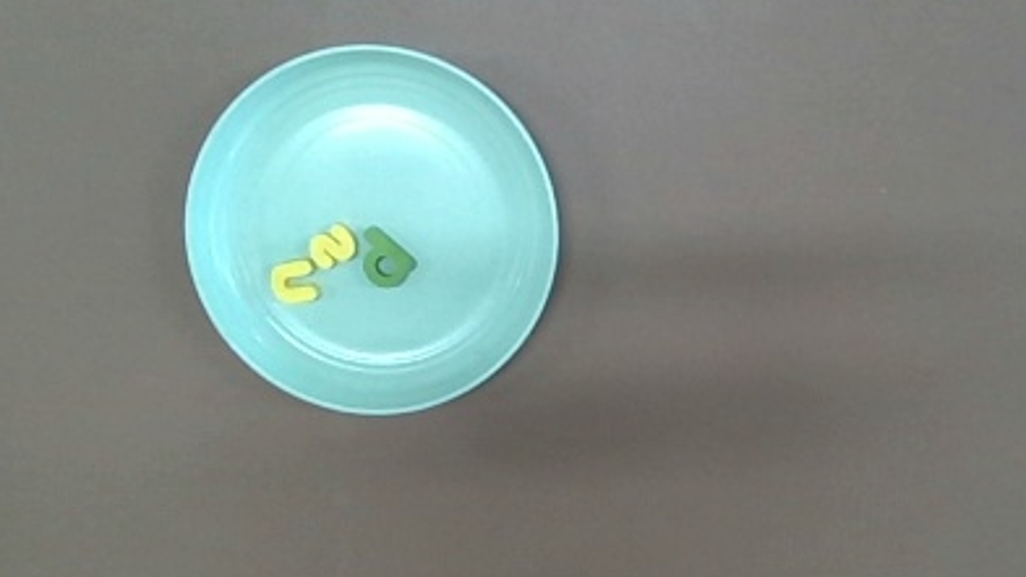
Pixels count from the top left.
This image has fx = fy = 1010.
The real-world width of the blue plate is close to 19.9 centimetres.
